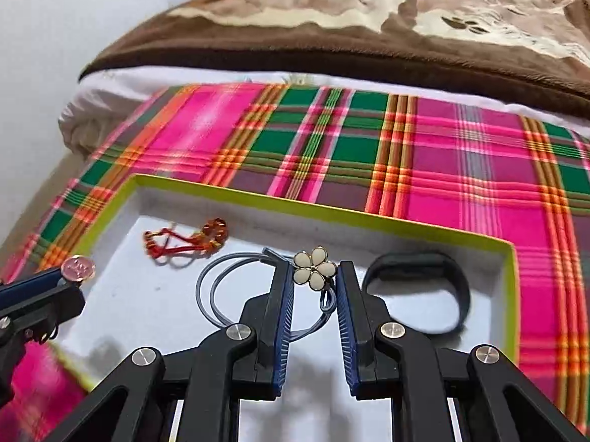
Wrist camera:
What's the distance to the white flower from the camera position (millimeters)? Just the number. 116
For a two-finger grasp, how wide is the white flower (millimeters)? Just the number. 16
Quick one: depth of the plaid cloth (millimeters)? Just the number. 210
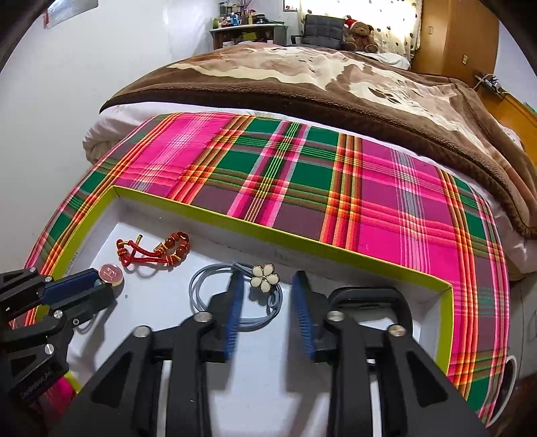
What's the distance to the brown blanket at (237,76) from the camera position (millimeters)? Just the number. 521
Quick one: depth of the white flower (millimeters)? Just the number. 116
